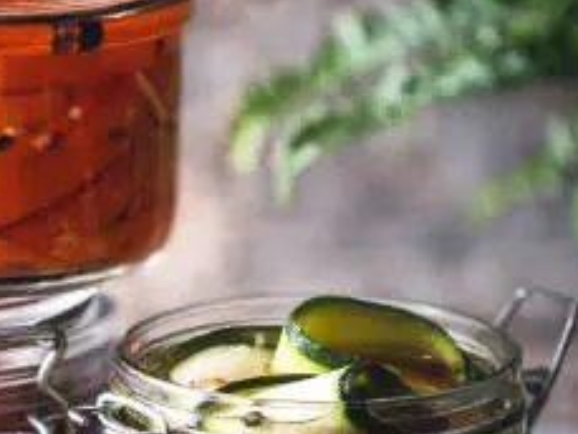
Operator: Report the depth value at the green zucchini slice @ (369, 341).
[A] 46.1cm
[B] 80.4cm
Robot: B
